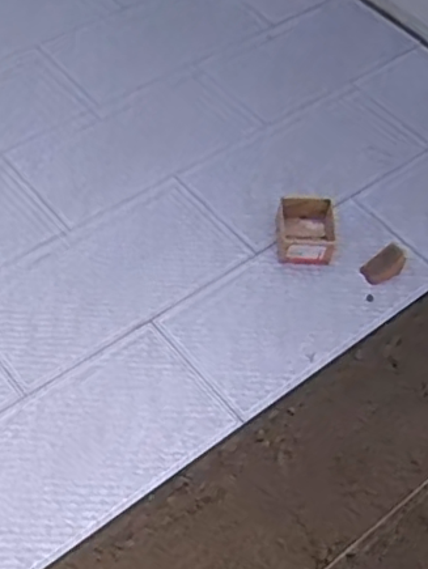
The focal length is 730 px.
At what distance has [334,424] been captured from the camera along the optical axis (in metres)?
1.415

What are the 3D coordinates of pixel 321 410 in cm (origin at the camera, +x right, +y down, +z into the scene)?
(21.3, 25.1, 143.0)

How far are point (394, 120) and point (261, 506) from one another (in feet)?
4.070

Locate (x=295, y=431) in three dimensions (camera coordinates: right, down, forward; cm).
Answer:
(15.8, 28.6, 139.5)

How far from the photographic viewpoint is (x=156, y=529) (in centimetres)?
126.3

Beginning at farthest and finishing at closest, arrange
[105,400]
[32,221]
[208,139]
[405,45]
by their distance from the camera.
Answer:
[405,45] → [208,139] → [32,221] → [105,400]

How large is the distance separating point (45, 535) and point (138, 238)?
28.85 inches

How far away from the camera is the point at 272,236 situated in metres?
1.724

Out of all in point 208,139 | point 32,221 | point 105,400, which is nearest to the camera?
point 105,400

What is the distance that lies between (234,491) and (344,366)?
37.0 cm

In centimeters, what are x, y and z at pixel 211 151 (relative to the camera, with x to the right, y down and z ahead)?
(-0.8, -33.3, 189.9)

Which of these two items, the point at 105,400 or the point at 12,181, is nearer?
the point at 105,400

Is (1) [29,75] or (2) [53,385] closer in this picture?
(2) [53,385]

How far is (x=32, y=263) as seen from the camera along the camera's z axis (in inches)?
63.69

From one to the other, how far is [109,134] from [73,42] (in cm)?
33.9

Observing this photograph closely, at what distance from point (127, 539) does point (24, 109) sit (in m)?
1.240

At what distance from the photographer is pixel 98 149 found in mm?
1885

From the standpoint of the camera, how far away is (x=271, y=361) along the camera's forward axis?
1.502 meters

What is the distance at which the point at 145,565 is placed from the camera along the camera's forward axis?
1224 millimetres

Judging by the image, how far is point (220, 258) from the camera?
166.3cm

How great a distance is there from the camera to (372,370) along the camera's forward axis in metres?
1.523

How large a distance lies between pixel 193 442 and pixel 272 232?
1.930 feet
